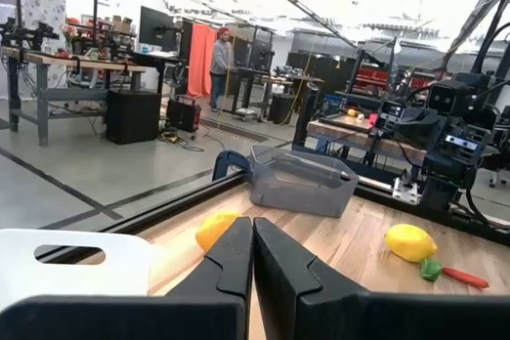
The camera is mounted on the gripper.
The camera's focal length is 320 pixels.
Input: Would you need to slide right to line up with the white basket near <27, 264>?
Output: No
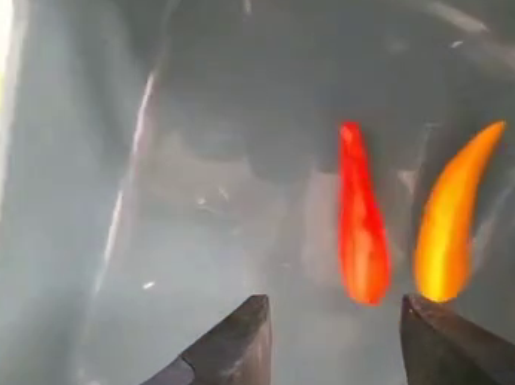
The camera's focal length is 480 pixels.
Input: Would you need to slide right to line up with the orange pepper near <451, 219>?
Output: Yes
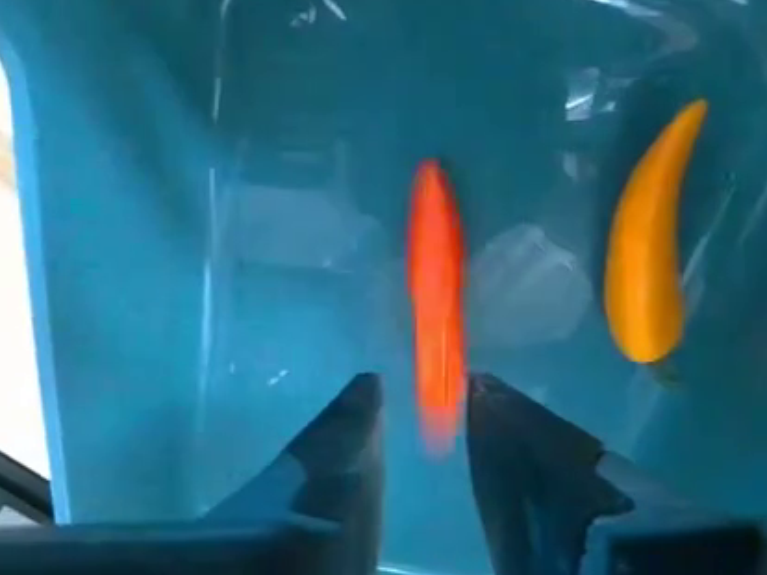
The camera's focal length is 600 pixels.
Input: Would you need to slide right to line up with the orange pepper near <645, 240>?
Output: Yes
